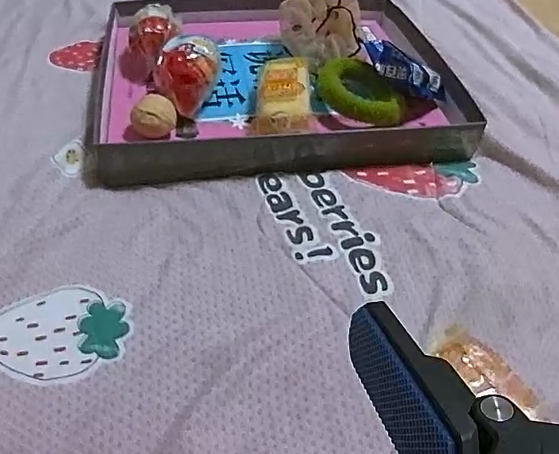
the yellow snack pack seen at <285, 93> depth (from camera) (centimetres): 35.3
Distance (the shallow dark tray seen at <289, 157>, the blue wrapper seen at <402, 73>) (centimetres): 13.0
the beige scrunchie seen at <318, 14> depth (centimetres): 42.8
sensor-to-shallow dark tray seen at <289, 157> distance (centimetres): 34.6
the walnut seen at <154, 111> vs the orange wrapped snack seen at <486, 370> nearer camera: orange wrapped snack
camera proximity the blue wrapper seen at <402, 73> vs the spot at pixel <96, 167>: spot at pixel <96, 167>
depth at the spot at pixel <135, 39> (centimetres): 39.0
